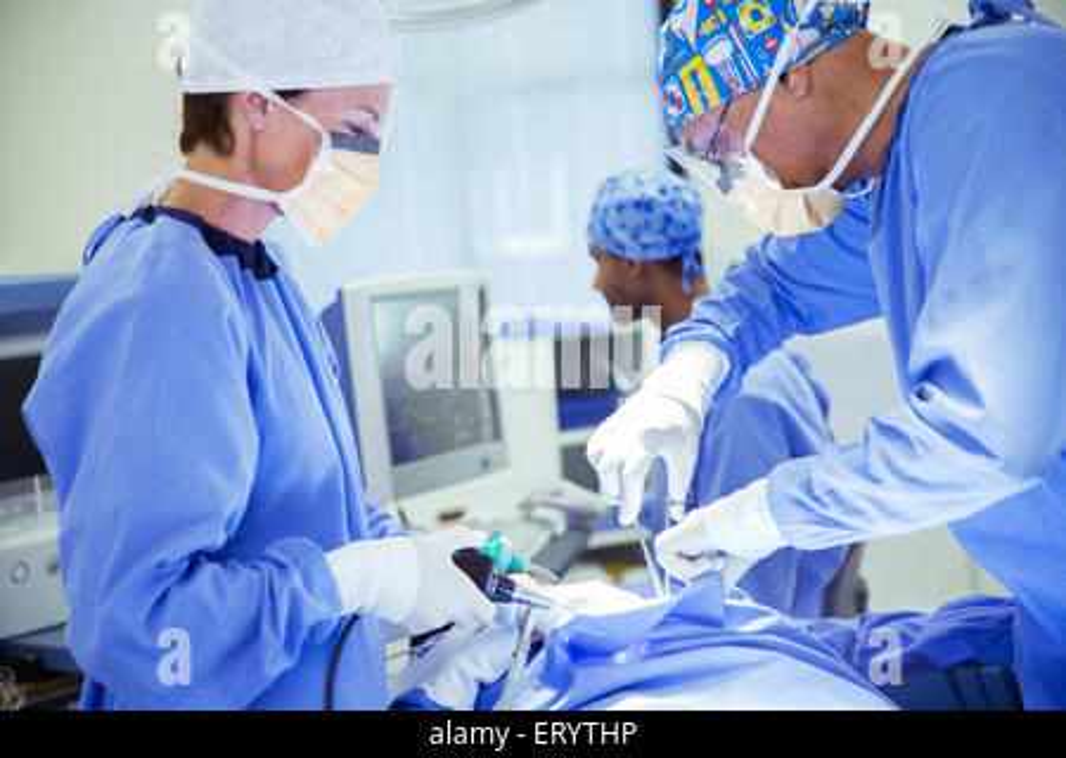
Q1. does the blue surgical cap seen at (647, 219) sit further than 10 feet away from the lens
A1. No

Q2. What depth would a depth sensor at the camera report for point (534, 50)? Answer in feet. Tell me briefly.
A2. From the viewpoint of this photo, point (534, 50) is 8.4 feet away.

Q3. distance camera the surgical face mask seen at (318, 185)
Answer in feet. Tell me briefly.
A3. The surgical face mask seen at (318, 185) lies at roughly 3.8 feet from the camera.

